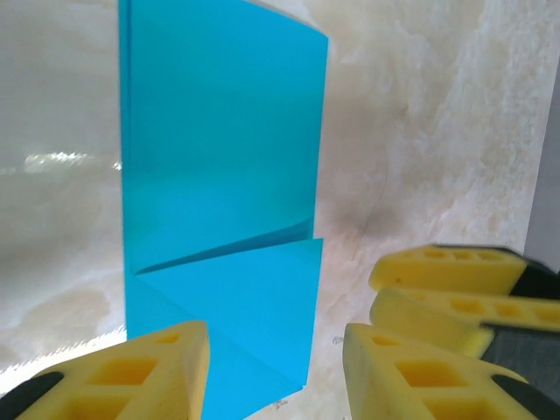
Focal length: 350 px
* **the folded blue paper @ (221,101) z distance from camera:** 13.5 centimetres.
